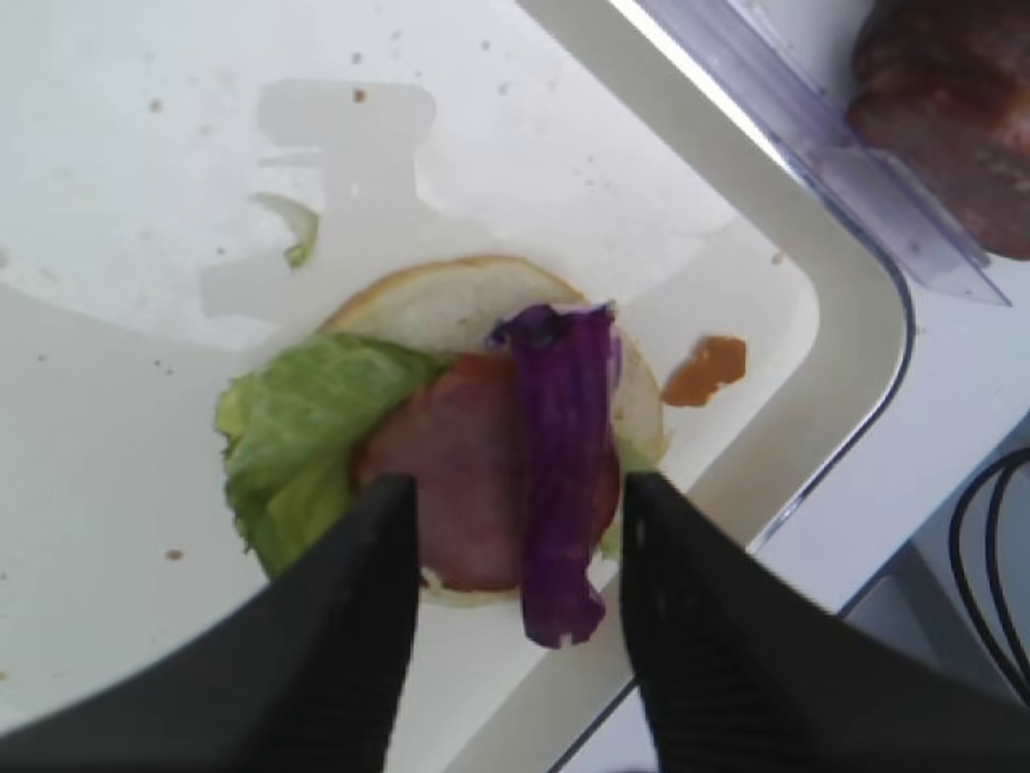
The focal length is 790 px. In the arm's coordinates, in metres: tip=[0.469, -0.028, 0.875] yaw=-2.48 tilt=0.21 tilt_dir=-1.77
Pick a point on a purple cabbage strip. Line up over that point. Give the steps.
Purple cabbage strip: pixel (567, 353)
Where the gripper would land: (480, 419)
Error right in the picture ≈ 0.017 m
Error up in the picture ≈ 0.016 m
Picture right, in the arm's axes = (cos(yaw), sin(yaw)) = (cos(-2.48), sin(-2.48)) = (-0.789, -0.614)
Picture up, in the arm's axes = (-sin(yaw), cos(yaw)) = (0.614, -0.789)
Move = error right * picture right + error up * picture up = 0.017 * (-0.789, -0.614) + 0.016 * (0.614, -0.789) = (-0.004, -0.023) m
Goal = tip + move = (0.469, -0.028) + (-0.004, -0.023) = (0.465, -0.051) m
Distance to move = sqrt((-0.004)^2 + (-0.023)^2) = 0.023 m
Lined up already (within 0.02 m)? 0.023 >= 0.02, so no
